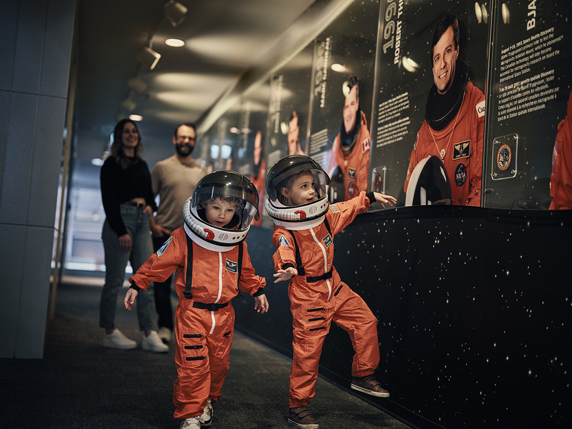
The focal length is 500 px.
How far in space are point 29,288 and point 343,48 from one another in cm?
249

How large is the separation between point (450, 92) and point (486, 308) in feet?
3.03

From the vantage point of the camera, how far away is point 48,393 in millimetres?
2321

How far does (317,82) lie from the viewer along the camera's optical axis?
3.73 metres

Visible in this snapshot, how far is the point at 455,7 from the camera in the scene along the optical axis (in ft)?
7.20

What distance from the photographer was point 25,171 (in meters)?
3.06

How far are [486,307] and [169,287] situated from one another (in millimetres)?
2591

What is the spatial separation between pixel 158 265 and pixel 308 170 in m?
0.81

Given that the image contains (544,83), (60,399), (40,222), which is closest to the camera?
(544,83)

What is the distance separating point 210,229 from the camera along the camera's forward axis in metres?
2.05

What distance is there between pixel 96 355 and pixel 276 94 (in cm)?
268

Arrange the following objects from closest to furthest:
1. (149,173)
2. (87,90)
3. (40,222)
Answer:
(40,222) < (149,173) < (87,90)

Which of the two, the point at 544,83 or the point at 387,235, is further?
the point at 387,235

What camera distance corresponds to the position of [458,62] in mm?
2132

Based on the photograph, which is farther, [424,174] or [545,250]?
[424,174]

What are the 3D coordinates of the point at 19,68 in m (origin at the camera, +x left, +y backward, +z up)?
(1.64, -3.08, 0.90)

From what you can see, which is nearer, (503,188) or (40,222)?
(503,188)

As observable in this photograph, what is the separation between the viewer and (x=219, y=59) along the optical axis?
17.4ft

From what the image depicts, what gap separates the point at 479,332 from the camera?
193cm

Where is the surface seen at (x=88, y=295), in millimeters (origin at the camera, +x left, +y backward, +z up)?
(2888, -7322, -1175)

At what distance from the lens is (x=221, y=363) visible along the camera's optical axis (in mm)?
2113

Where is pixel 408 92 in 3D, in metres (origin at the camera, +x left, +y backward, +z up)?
(-0.61, -2.51, 0.61)

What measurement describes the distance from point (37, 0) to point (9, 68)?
458 mm
